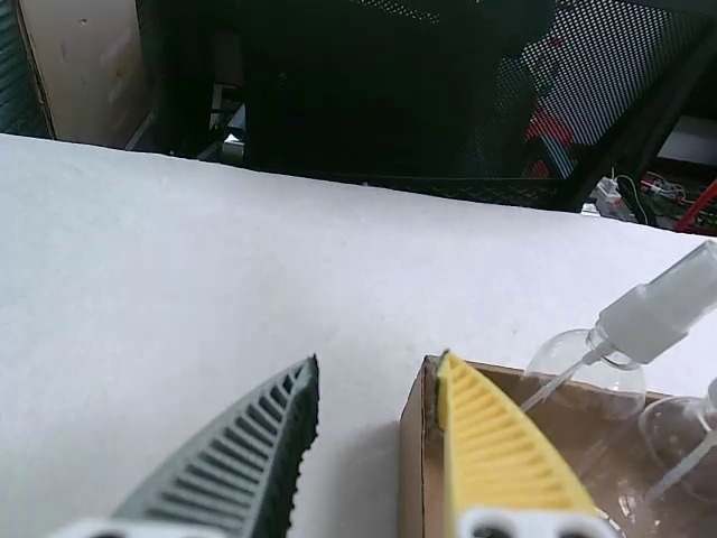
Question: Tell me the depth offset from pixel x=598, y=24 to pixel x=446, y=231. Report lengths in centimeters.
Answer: about -12.0 centimetres

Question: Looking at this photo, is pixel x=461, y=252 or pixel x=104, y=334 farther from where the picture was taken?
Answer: pixel x=461, y=252

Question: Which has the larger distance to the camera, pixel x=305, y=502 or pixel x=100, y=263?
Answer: pixel x=100, y=263

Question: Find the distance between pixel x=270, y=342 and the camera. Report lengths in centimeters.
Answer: about 24.6 centimetres

